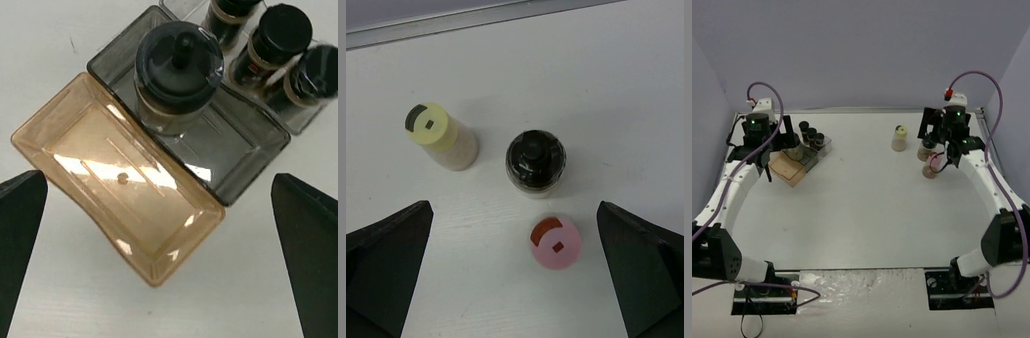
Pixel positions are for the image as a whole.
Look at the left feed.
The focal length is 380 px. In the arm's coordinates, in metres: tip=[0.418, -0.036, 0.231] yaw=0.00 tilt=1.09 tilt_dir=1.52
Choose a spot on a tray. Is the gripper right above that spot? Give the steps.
Tray: at (118, 188)
Spot straight below the gripper: (144, 200)
Gap right in the image: about -0.024 m
Gap up in the image: about 0.012 m
Image right, in the arm's axes = (cos(yaw), sin(yaw)) = (cos(0.00), sin(0.00)) = (1.000, 0.000)
Image up, in the arm's axes = (-sin(yaw), cos(yaw)) = (0.000, 1.000)
Move = gap right * image right + gap up * image up = -0.024 * (1.000, 0.000) + 0.012 * (0.000, 1.000) = (-0.024, 0.012) m
New position = tip + move = (0.418, -0.036) + (-0.024, 0.012) = (0.394, -0.024) m
Distance to move = sqrt((-0.024)^2 + 0.012^2) = 0.027 m
Lined up (within 0.02 m)? 0.027 >= 0.02, so no
